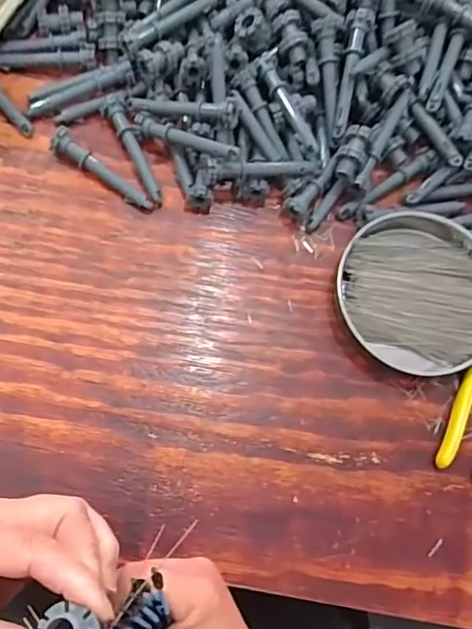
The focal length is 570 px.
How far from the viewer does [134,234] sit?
0.473 metres

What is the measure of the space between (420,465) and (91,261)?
0.994 feet

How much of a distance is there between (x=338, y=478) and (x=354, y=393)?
0.069 meters

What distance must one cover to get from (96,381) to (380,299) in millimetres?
234

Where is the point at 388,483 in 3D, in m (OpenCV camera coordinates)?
(0.116, 0.130, 0.439)

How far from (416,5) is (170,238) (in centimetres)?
27.7

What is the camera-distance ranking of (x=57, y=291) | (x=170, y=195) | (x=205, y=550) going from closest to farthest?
(x=205, y=550), (x=57, y=291), (x=170, y=195)

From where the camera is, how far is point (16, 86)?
1.653 feet

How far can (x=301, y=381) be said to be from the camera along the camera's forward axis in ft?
1.493

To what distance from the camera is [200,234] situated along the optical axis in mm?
481

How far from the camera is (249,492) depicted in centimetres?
41.9

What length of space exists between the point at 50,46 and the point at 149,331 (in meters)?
0.261

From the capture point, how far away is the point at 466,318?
485 mm

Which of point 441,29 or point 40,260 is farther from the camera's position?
point 441,29

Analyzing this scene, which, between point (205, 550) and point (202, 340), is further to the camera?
point (202, 340)

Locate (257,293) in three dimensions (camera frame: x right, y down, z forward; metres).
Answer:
(0.017, -0.016, 0.478)

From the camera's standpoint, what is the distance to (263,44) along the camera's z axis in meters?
0.516

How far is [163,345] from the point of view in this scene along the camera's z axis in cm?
44.5

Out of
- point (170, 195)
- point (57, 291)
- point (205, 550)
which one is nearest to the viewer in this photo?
point (205, 550)

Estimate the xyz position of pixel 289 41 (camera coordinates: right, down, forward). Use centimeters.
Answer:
(4.1, -21.8, 50.7)

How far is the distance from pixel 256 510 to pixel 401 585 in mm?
119

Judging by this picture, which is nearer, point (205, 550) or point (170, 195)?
point (205, 550)

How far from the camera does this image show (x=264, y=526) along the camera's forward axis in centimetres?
41.3
